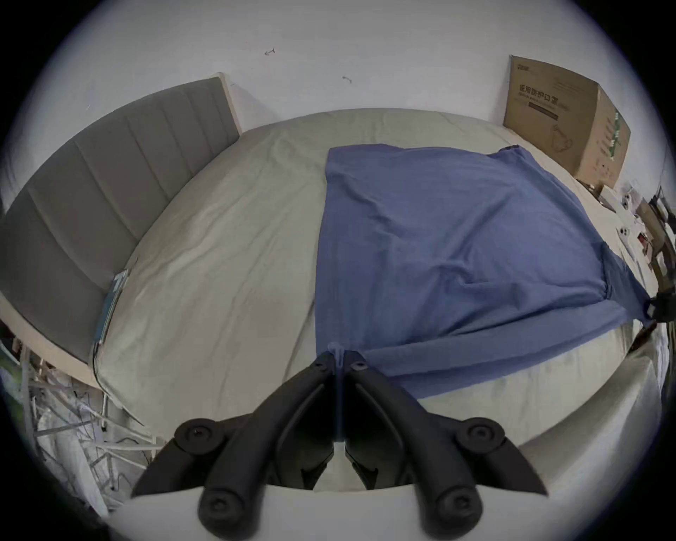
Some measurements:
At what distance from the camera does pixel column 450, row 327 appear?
149 mm
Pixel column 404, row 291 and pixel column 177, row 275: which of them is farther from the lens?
Pixel column 177, row 275
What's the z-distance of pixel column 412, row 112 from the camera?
672 mm
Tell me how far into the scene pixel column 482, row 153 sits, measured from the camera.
373 mm
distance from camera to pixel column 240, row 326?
177 mm
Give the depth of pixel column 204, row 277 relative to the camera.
223 mm
